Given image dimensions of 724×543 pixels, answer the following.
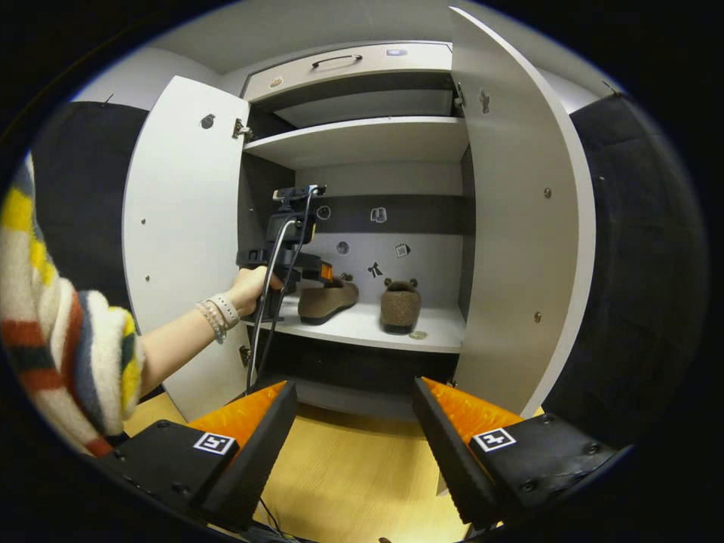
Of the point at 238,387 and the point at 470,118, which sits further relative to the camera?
the point at 238,387

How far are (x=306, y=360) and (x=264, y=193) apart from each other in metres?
0.54

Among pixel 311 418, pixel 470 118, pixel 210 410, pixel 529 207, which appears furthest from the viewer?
pixel 311 418

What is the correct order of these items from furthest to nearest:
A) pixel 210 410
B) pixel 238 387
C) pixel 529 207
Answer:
pixel 238 387 → pixel 210 410 → pixel 529 207

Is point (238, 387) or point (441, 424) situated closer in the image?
point (441, 424)

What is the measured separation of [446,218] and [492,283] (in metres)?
0.40

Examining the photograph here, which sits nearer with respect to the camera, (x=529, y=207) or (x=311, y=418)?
(x=529, y=207)

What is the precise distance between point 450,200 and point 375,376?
1.836ft

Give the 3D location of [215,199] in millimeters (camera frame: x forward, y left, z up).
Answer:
(402, 295, 169)

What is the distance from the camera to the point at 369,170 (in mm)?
639

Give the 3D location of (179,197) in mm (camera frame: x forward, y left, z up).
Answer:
(315, 320, 153)

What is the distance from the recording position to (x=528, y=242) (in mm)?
169

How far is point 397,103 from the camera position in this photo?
50.1 cm

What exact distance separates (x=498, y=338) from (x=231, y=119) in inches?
26.24

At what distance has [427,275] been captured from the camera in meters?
0.66

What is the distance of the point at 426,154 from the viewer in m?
0.53

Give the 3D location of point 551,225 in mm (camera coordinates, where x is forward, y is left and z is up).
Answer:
(126, -133, 38)

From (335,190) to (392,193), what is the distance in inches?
6.69

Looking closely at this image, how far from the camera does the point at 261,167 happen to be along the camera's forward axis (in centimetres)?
53.5

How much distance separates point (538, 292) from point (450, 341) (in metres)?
0.29

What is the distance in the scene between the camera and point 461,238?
2.000 ft

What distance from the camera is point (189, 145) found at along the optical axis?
300 millimetres

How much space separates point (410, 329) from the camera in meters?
0.45
